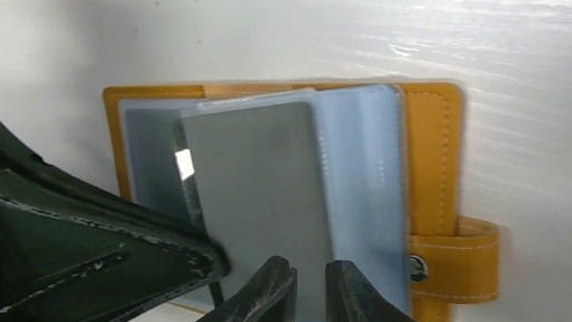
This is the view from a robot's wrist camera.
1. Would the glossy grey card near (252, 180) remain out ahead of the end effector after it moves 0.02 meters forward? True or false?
true
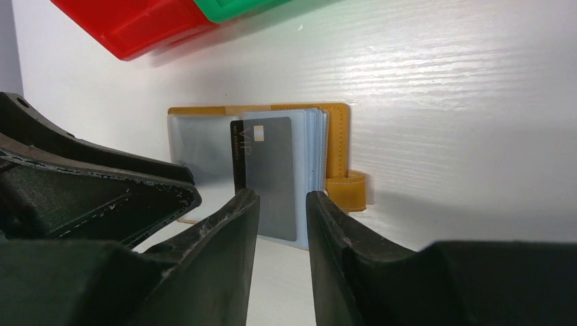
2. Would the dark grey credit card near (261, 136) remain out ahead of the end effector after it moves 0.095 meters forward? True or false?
false
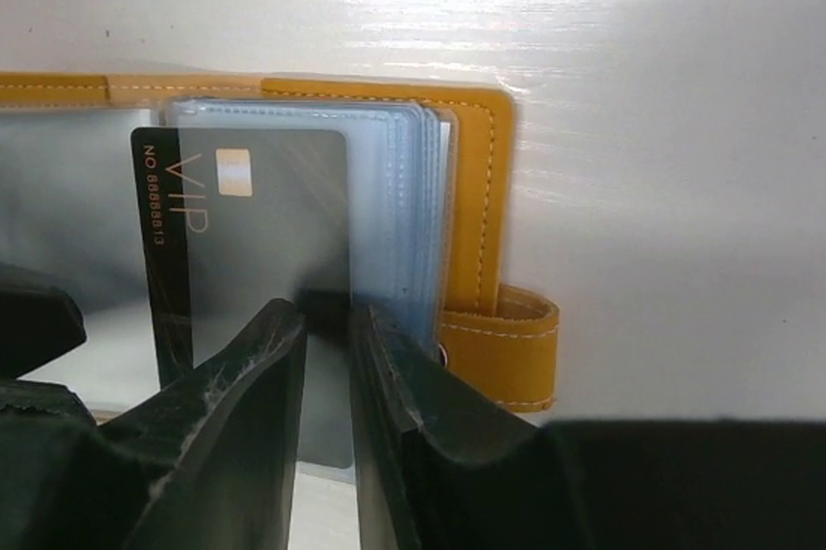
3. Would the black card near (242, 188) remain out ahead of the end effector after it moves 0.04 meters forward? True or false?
false
